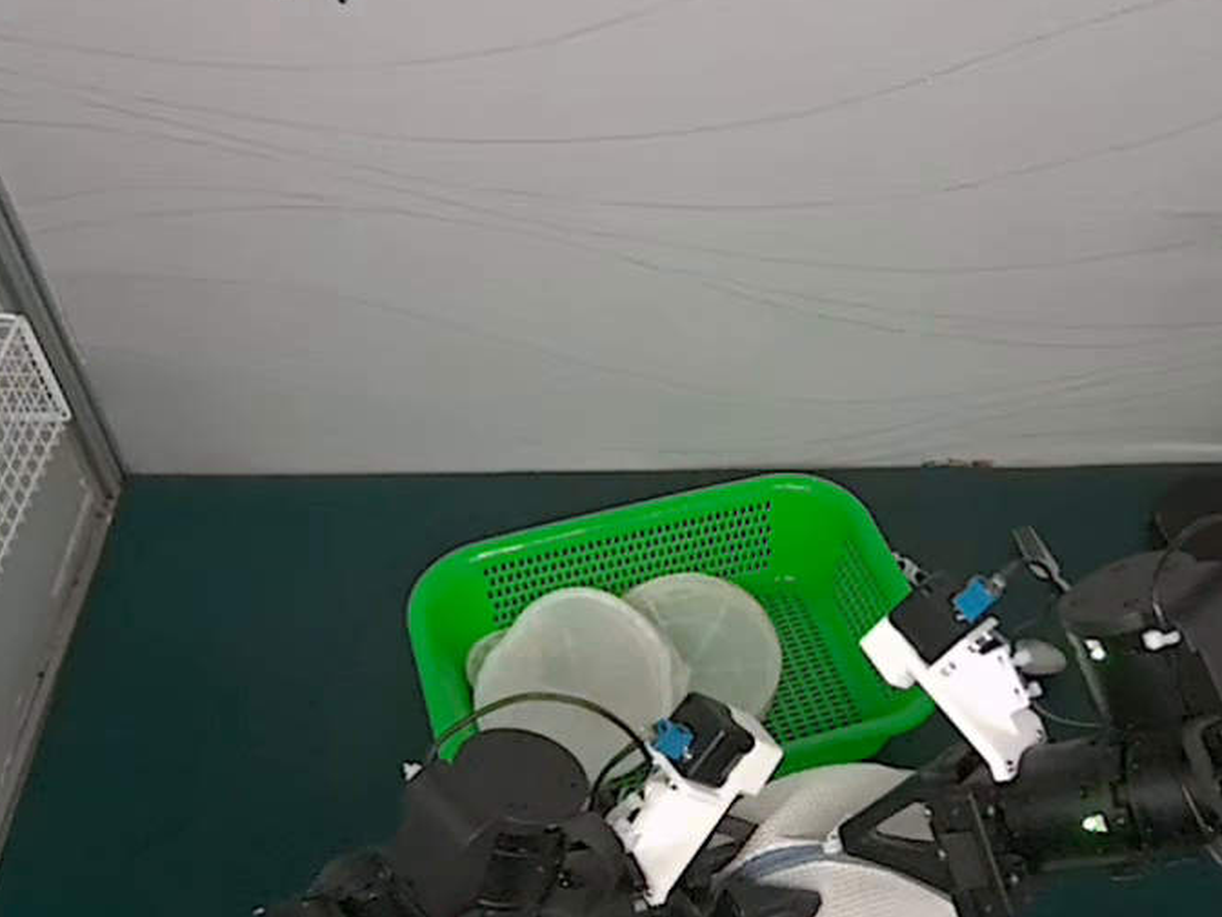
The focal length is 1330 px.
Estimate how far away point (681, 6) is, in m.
0.939
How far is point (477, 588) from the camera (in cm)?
105.3
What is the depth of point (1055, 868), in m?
0.593
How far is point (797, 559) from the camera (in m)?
1.119
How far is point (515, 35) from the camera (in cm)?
95.3
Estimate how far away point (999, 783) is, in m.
0.582
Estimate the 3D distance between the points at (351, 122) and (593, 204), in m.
0.199
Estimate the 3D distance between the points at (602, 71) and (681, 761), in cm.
59.6
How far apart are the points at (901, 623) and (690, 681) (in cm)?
44.7
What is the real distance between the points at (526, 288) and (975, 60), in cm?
39.7
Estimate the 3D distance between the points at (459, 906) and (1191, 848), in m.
0.296
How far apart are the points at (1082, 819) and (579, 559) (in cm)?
59.0
